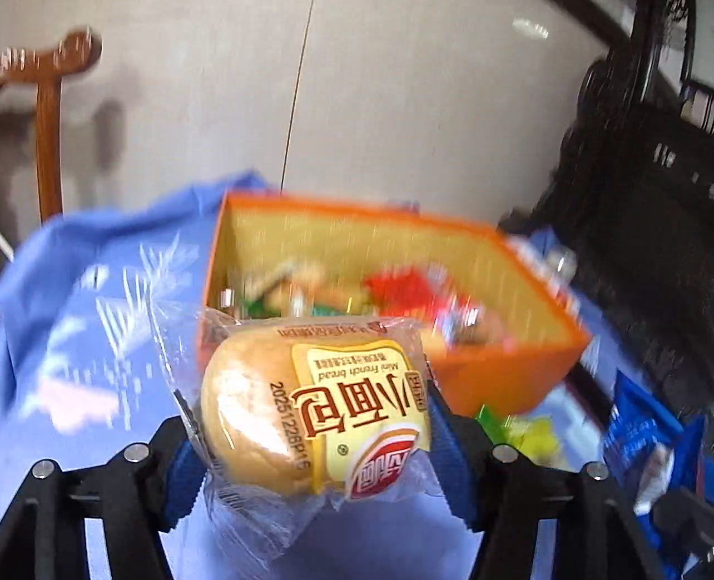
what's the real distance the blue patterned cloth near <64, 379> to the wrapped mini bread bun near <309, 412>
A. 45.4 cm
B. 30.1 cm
B. 30.1 cm
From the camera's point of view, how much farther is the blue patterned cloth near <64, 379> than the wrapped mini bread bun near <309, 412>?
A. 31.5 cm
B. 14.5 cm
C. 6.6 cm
B. 14.5 cm
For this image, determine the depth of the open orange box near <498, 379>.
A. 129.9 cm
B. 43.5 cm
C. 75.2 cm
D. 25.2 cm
D. 25.2 cm
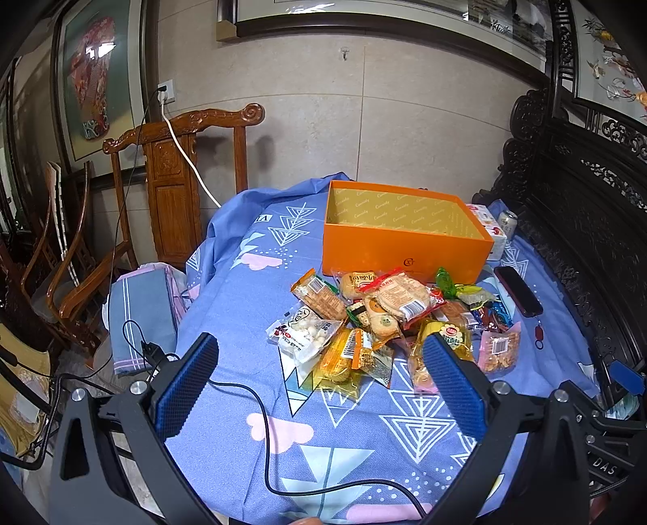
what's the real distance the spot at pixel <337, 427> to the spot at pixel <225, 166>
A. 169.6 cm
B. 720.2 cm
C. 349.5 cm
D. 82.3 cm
D. 82.3 cm
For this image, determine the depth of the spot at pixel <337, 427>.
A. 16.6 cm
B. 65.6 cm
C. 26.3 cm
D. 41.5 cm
C. 26.3 cm
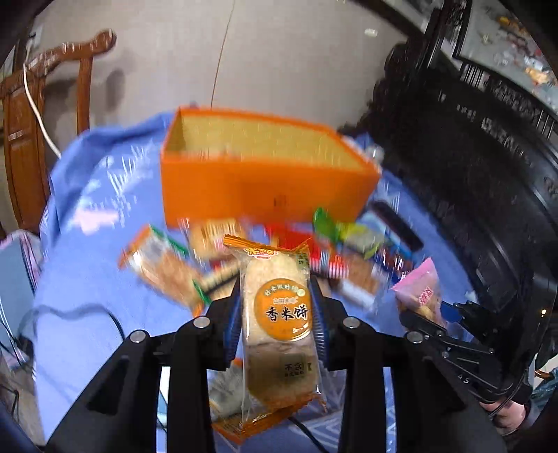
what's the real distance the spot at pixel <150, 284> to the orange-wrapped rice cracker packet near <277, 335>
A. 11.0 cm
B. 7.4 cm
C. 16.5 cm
C. 16.5 cm
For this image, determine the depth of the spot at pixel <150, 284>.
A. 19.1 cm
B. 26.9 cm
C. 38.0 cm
A. 19.1 cm
